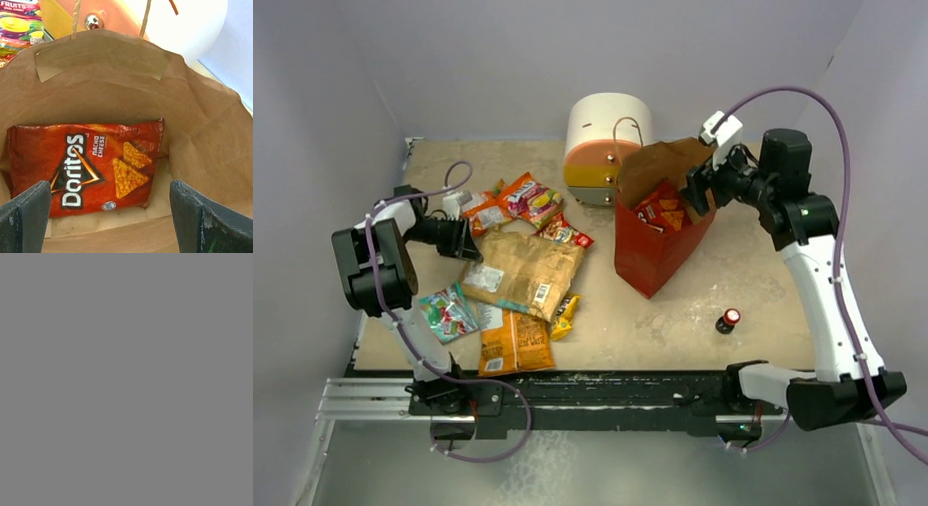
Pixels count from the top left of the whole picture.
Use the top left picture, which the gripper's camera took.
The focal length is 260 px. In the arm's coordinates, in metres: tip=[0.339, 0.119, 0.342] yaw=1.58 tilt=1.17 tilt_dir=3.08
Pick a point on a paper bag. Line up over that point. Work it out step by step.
Paper bag: pixel (214, 127)
Going straight down, the gripper lands at: (79, 215)
Error right in the picture ≈ 0.157 m
Error up in the picture ≈ 0.101 m
Picture right, in the arm's axes = (cos(yaw), sin(yaw)) = (cos(1.58), sin(1.58)) = (-0.009, 1.000)
Picture up, in the arm's axes = (-sin(yaw), cos(yaw)) = (-1.000, -0.009)
Move = error right × picture right + error up × picture up = 0.157 × (-0.009, 1.000) + 0.101 × (-1.000, -0.009) = (-0.102, 0.156) m
Goal = tip + move = (0.339, 0.119) + (-0.102, 0.156) = (0.237, 0.275) m
Length of the move = √((-0.102)² + 0.156²) = 0.186 m
Already lined up (within 0.02 m)? 0.186 ≥ 0.02, so no
